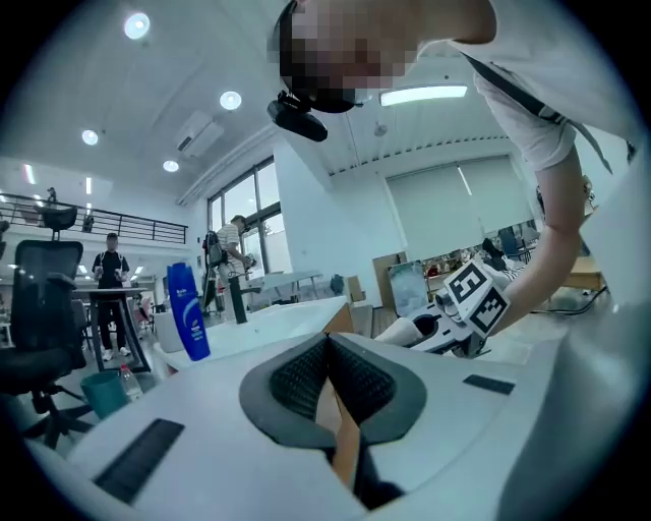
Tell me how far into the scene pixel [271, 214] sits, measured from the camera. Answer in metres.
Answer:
approximately 4.002 metres
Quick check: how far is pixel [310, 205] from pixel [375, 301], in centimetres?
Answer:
approximately 276.1 centimetres
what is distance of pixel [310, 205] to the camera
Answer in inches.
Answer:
approximately 142.7 inches
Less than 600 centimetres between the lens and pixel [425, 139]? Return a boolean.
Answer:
true
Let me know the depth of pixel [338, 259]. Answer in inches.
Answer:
approximately 138.2 inches
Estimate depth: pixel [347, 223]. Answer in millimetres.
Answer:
approximately 3494 millimetres
